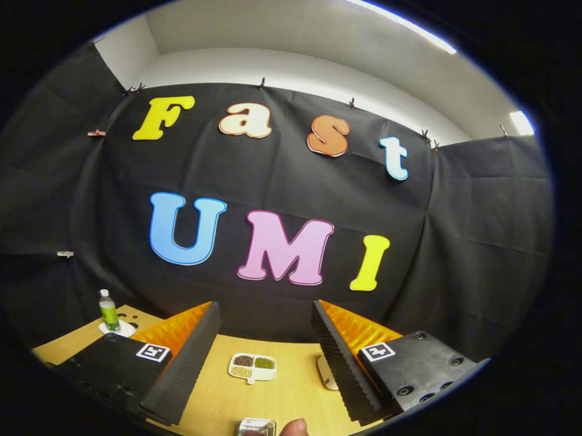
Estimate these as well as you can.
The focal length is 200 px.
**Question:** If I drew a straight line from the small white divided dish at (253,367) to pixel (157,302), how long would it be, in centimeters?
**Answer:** Approximately 51.6 cm.

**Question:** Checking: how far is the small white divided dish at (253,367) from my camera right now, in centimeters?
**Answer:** Approximately 47.0 cm.

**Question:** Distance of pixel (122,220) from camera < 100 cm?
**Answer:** Yep.

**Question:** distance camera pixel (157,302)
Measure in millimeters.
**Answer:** Approximately 640 mm.

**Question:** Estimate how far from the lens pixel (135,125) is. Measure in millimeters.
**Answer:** Approximately 561 mm.

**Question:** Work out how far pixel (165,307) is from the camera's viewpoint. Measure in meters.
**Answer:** Approximately 0.646 m.

